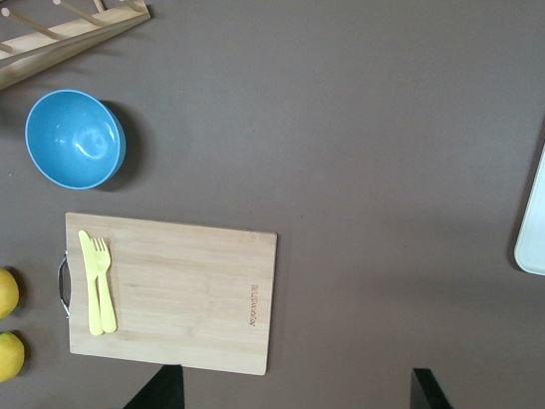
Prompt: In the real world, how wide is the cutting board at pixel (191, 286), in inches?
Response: 12.7 in

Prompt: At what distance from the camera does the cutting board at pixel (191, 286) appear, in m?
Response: 0.611 m

